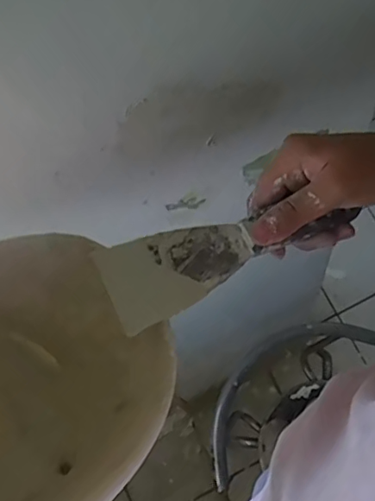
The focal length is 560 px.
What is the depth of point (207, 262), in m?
0.350
